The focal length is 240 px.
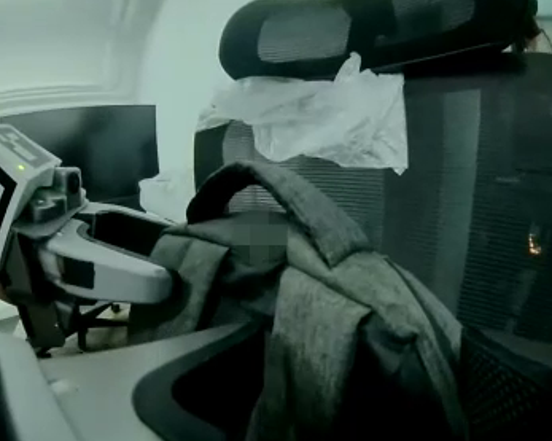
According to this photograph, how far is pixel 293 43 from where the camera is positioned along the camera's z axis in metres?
0.29

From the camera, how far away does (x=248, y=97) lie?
1.103 ft

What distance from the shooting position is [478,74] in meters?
0.17

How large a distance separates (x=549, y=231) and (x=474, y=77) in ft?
0.62

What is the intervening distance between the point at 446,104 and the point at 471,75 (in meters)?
0.04

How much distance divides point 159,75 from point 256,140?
1683mm

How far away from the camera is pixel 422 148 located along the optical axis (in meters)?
0.23

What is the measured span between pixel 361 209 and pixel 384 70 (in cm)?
18.4

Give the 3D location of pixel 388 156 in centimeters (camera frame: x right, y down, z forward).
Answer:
(12.5, -7.4, 24.6)

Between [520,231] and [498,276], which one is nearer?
[520,231]

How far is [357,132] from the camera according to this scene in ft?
0.84

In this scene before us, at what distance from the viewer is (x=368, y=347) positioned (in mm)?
81

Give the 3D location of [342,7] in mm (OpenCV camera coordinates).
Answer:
(64, -274, 239)

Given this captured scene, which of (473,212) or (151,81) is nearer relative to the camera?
(473,212)

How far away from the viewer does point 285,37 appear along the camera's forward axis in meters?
0.29

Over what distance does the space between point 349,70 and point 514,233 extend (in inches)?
11.08

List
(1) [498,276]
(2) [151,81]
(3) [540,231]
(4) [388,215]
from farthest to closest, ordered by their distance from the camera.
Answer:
(2) [151,81] → (4) [388,215] → (1) [498,276] → (3) [540,231]

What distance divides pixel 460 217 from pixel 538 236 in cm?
9.0

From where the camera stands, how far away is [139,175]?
1.08 metres

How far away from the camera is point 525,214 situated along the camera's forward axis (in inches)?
6.16

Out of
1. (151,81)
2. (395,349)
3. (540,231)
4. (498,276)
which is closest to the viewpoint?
(395,349)

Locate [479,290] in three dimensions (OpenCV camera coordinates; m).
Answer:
(0.228, 0.087, 0.205)

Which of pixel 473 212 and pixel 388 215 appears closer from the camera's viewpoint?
pixel 473 212
